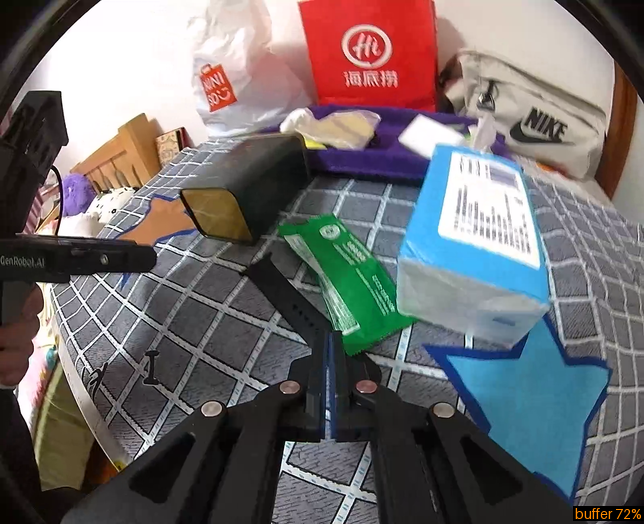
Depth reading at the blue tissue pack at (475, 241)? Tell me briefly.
About 112 mm.

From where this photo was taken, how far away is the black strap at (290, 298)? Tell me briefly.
Looks like 173 mm.

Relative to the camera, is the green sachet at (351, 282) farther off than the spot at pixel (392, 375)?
yes

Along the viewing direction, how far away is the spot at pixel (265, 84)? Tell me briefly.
Approximately 340 mm.

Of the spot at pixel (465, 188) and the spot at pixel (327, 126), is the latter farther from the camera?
yes

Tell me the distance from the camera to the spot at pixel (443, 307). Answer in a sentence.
It's 128 mm away.

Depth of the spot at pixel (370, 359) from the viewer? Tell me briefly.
137 mm, roughly.

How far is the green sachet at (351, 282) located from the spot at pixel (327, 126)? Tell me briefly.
245 mm or so.

